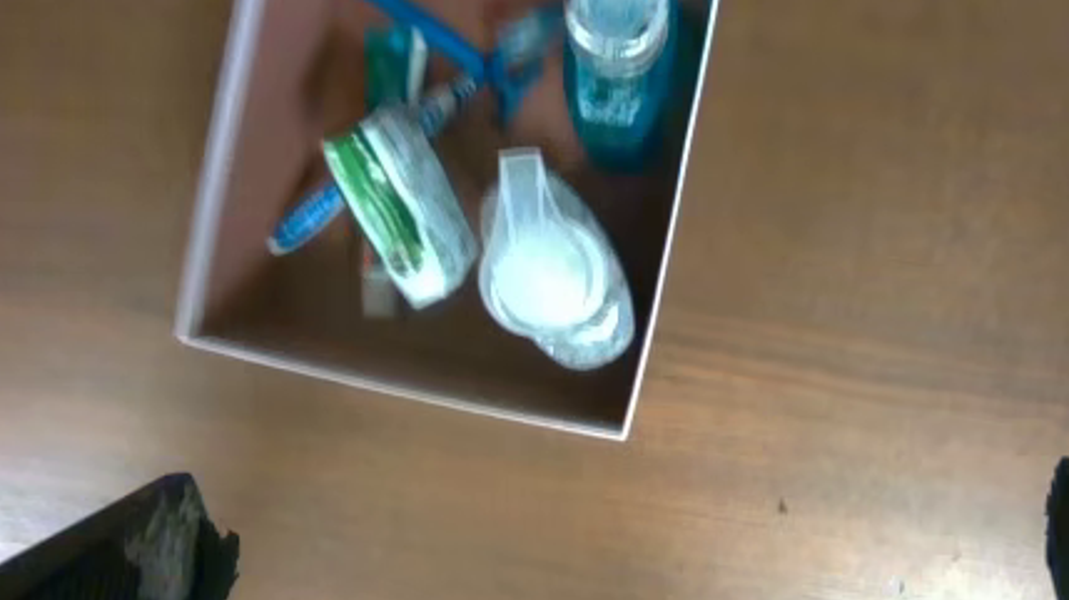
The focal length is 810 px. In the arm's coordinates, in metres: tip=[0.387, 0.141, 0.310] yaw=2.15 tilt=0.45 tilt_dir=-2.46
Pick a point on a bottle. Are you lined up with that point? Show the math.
Bottle: at (556, 292)
Spot straight below the gripper: (625, 325)
Error right in the image: about -0.021 m
Error up in the image: about 0.016 m
Image right, in the arm's axes = (cos(yaw), sin(yaw)) = (cos(2.15), sin(2.15)) = (-0.547, 0.837)
Image up, in the arm's axes = (-sin(yaw), cos(yaw)) = (-0.837, -0.547)
Move = error right * image right + error up * image up = -0.021 * (-0.547, 0.837) + 0.016 * (-0.837, -0.547) = (-0.002, -0.026) m
Target = tip + move = (0.387, 0.141) + (-0.002, -0.026) = (0.385, 0.115) m
Distance to move = sqrt((-0.002)^2 + (-0.026)^2) = 0.026 m
Lined up (within 0.02 m)? 0.026 >= 0.02, so no
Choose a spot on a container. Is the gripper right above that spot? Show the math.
Container: at (267, 309)
Spot straight below the gripper: (625, 325)
Error right in the image: about -0.182 m
Error up in the image: about -0.004 m
Image right, in the arm's axes = (cos(yaw), sin(yaw)) = (cos(2.15), sin(2.15)) = (-0.547, 0.837)
Image up, in the arm's axes = (-sin(yaw), cos(yaw)) = (-0.837, -0.547)
Move = error right * image right + error up * image up = -0.182 * (-0.547, 0.837) + (-0.004) * (-0.837, -0.547) = (0.103, -0.150) m
Target = tip + move = (0.387, 0.141) + (0.103, -0.150) = (0.490, -0.009) m
Distance to move = sqrt(0.103^2 + (-0.150)^2) = 0.182 m
Lined up (within 0.02 m)? 0.182 >= 0.02, so no
